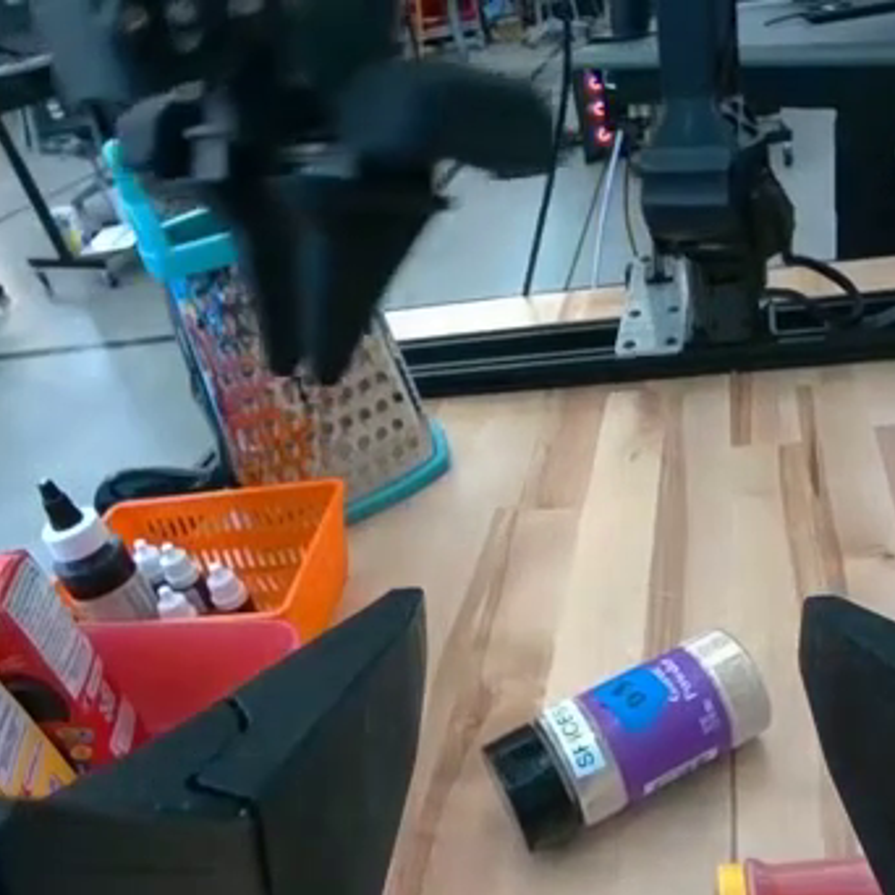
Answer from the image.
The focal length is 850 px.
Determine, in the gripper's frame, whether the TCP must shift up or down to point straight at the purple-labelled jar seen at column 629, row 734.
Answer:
down
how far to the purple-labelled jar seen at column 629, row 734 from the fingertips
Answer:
about 228 mm
